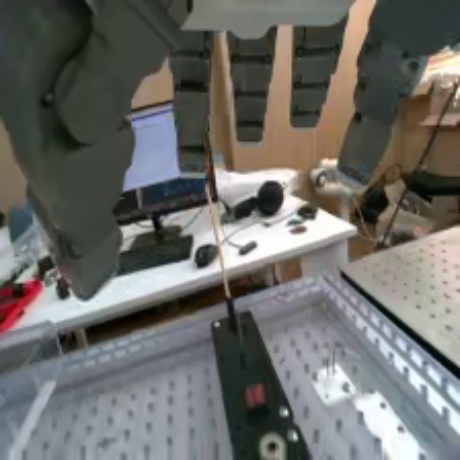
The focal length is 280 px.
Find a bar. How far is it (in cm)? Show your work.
Position in the image: (239, 382)
Edge pixels: (222, 399), (275, 377)
Size in the image = √((275 - 222)² + (399 - 377)²) = 57 px
True size ≈ 6.5 cm
Depth = focal length × true size / size in the image = 280 × 6.5 / 57 = 31.9 cm
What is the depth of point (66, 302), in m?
0.815
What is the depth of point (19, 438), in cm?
32.7
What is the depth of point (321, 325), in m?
0.409
